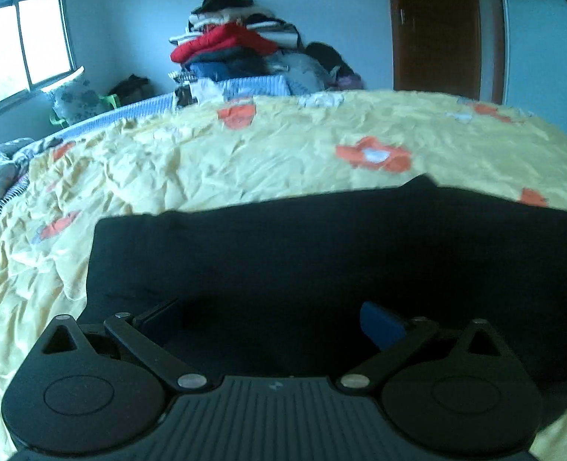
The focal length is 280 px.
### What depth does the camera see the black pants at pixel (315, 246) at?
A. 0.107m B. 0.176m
B. 0.176m

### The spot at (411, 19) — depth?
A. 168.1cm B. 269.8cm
A. 168.1cm

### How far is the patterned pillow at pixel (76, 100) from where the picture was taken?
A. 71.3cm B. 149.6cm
B. 149.6cm

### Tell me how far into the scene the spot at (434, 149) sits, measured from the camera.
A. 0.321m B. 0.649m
A. 0.321m

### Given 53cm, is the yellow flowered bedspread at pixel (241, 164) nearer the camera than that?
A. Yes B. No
A. Yes

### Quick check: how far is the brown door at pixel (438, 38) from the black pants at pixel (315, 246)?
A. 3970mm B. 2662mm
B. 2662mm

